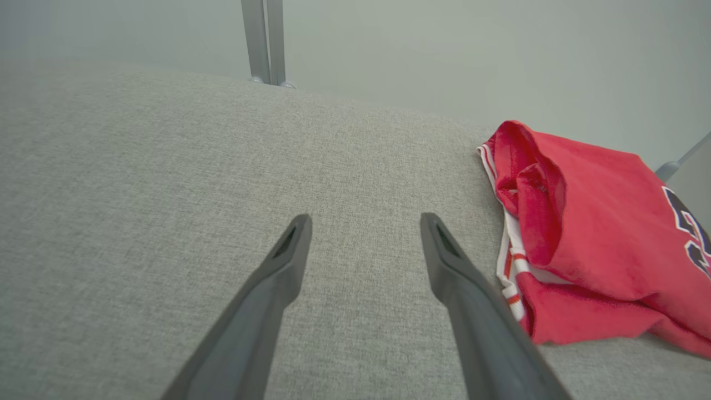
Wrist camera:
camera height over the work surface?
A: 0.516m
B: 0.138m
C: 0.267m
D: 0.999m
B: 0.138m
